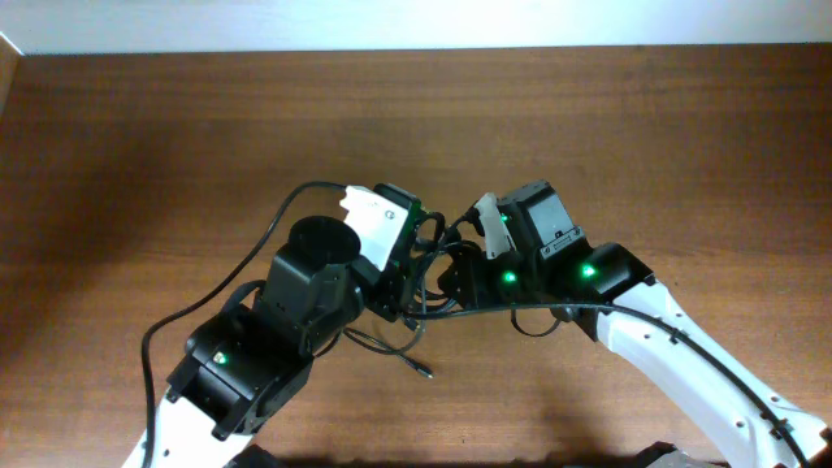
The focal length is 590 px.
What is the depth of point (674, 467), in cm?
64.1
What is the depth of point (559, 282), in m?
0.563
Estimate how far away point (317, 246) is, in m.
0.451
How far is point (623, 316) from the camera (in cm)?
50.7
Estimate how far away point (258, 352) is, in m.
0.448
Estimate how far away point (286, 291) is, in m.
0.445
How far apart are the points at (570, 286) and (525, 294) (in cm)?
10.8
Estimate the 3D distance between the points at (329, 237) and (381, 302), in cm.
13.7
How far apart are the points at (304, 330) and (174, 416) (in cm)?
11.0
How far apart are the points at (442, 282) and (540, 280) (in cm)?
16.9
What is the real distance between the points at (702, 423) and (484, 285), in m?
0.273
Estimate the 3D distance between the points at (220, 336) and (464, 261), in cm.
32.3
